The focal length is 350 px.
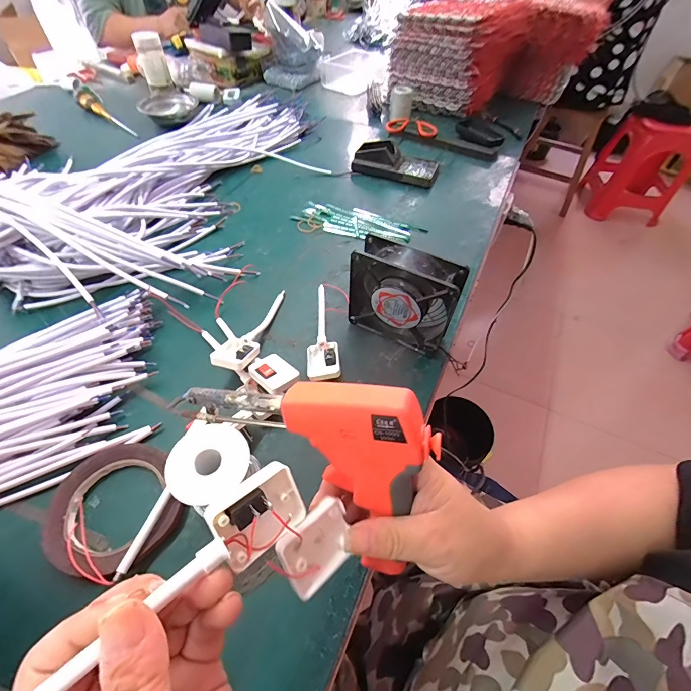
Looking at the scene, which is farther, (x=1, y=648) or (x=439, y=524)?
(x=1, y=648)

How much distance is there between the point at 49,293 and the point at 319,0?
1.71 m

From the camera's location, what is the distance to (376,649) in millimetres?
387

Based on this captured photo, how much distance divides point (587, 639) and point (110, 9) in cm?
191.3

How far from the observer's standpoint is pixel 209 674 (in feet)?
0.58

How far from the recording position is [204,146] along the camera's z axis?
2.228 feet

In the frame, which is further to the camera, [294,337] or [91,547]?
[294,337]

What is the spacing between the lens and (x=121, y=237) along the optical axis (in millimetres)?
449

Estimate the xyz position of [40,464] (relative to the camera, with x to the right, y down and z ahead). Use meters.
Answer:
(-0.291, 0.114, 0.338)

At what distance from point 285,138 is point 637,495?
83.8cm

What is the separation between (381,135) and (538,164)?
6.452 feet

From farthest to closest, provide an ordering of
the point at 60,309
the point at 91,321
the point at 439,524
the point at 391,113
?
the point at 391,113
the point at 60,309
the point at 91,321
the point at 439,524

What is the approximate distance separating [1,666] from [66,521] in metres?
0.10

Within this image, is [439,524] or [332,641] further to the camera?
[332,641]

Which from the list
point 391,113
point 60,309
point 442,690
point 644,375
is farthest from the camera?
point 644,375

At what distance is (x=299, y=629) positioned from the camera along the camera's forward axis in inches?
11.00

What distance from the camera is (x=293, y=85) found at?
976 mm

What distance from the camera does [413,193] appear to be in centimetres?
67.3

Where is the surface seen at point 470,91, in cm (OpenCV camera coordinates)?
(29.4, -59.5, 82.9)

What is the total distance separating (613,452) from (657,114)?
1.55 meters

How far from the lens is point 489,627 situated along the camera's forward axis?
1.033 feet

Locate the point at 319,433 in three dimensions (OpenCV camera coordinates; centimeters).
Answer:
(-1.6, 5.5, 22.1)

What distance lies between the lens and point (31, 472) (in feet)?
1.10
